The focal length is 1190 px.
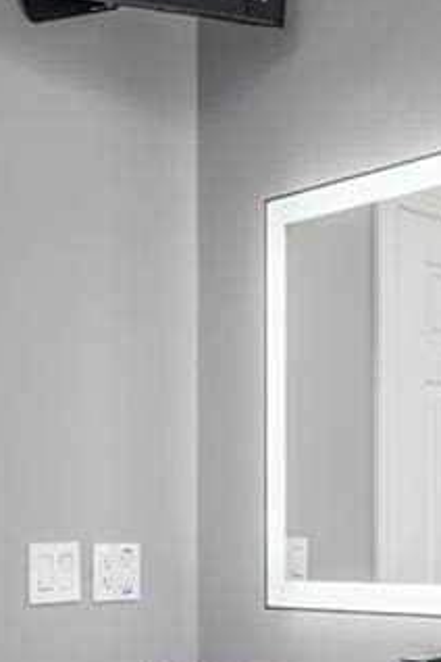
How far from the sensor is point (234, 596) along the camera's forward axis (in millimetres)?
2517

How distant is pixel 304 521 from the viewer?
240 centimetres

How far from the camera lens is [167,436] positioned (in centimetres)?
261

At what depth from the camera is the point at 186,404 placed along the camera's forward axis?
265cm

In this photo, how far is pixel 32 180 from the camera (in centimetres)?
246

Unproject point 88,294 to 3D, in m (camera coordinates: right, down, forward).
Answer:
(-0.27, -0.07, 2.51)

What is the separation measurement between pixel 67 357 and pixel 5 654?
1.98 feet

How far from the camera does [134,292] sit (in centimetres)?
259

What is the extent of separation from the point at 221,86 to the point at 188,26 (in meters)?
0.18

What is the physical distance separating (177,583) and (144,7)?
117cm

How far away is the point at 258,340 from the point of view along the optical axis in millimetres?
2540

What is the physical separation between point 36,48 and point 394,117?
74cm

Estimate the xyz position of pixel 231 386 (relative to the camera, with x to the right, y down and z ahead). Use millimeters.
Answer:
(25, 121, 2594)

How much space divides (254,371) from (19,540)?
0.60 meters

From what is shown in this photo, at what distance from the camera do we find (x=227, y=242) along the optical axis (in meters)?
2.65

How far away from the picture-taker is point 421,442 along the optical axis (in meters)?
2.21

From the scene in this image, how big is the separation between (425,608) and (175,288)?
94 centimetres

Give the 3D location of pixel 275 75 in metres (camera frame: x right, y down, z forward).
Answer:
(0.12, -0.53, 2.58)
